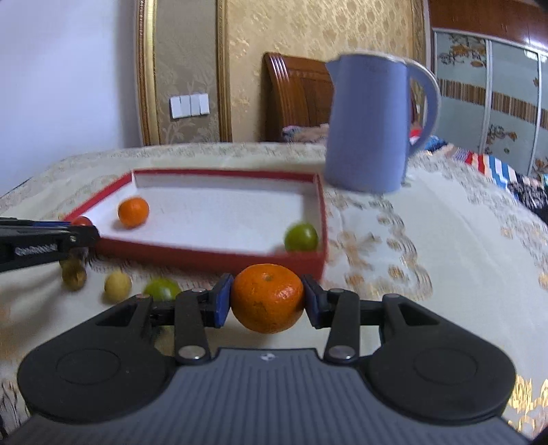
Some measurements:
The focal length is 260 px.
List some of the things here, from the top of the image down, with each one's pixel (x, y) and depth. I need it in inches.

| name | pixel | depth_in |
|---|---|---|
| wooden chair | [299, 91] | 48.9 |
| white light switch | [203, 98] | 39.9 |
| white light switch | [194, 98] | 39.0 |
| white light switch | [185, 100] | 38.1 |
| white light switch | [176, 112] | 38.1 |
| blue plastic pitcher | [369, 148] | 14.7 |
| red and white tray | [213, 220] | 12.5 |
| green lime | [302, 237] | 9.4 |
| small yellow fruit | [74, 274] | 7.8 |
| small yellow fruit | [118, 284] | 7.6 |
| green lime | [160, 289] | 7.1 |

